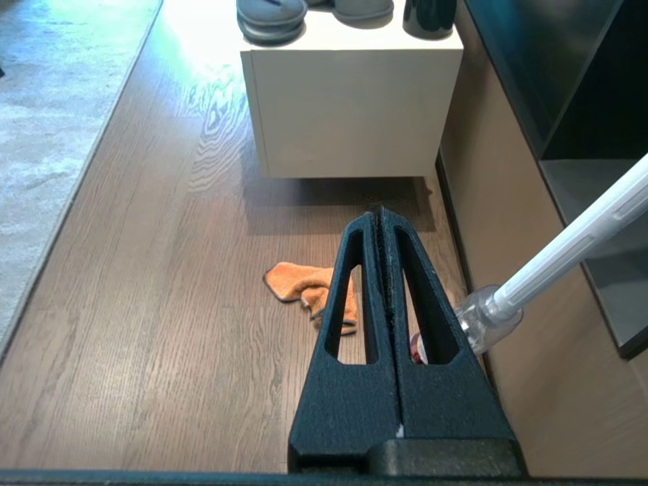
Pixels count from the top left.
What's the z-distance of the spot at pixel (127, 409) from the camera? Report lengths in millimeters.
771 mm
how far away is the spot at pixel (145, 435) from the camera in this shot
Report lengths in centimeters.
74.3 cm
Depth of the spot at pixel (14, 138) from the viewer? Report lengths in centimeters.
119.9 cm
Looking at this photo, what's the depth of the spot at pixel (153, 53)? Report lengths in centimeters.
145.5 cm
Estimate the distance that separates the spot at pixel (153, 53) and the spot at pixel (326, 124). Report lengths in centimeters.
92.5 cm
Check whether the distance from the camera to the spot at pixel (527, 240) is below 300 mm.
no
